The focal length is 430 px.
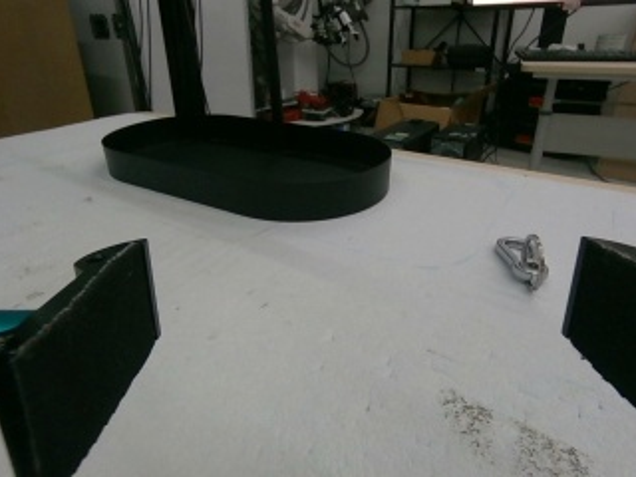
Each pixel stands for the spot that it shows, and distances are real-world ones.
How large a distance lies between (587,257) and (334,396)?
0.110m

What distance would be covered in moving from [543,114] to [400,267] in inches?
62.72

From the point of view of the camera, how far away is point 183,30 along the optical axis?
137.6cm

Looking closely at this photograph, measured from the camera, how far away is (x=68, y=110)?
1.914m

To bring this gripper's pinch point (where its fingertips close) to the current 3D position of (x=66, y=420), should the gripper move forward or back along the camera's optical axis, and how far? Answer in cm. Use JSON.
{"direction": "back", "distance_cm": 5.2}

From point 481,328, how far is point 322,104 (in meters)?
3.075

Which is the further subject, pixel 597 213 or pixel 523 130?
pixel 523 130

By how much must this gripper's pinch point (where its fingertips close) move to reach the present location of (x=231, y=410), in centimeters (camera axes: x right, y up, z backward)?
(-4.0, -5.9, -5.0)

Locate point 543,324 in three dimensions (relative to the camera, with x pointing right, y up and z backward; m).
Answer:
(0.106, -0.041, -0.203)

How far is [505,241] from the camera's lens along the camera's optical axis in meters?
0.267

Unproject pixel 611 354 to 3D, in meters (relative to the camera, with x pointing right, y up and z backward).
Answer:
(0.055, -0.022, -0.081)

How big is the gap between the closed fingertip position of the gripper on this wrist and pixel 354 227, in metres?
0.189

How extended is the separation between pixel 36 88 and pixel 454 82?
2483 millimetres

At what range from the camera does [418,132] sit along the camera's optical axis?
1.713 meters

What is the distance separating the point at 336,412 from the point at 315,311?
0.207ft

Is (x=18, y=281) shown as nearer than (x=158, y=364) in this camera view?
No

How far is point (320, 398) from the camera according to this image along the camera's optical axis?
16.7cm

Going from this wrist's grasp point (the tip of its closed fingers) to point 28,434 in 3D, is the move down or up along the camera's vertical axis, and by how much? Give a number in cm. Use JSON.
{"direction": "down", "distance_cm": 1.8}

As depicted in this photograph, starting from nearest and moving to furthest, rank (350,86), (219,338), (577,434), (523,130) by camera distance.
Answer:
(577,434) → (219,338) → (523,130) → (350,86)

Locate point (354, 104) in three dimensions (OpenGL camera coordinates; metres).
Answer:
(0.275, 1.010, -3.252)

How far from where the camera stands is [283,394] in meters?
0.169

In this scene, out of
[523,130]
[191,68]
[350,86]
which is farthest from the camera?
[350,86]

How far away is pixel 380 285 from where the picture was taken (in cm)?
23.6

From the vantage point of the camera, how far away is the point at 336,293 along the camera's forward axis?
230 millimetres

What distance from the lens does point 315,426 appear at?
0.155 metres

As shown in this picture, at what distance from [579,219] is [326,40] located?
3.044 metres

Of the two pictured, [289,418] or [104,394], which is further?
[289,418]
